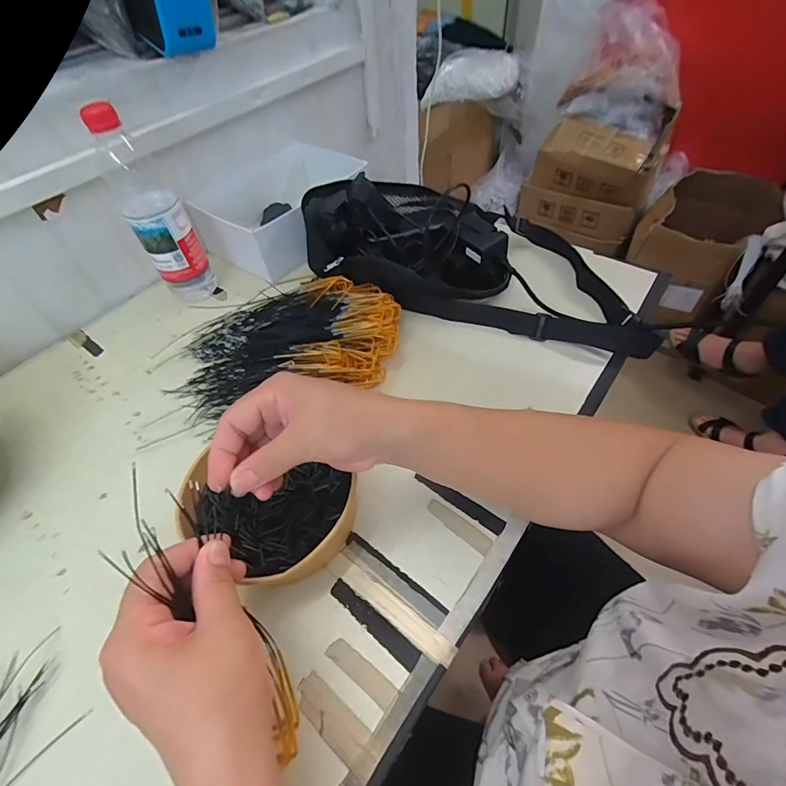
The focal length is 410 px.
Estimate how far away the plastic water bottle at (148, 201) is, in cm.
50.1
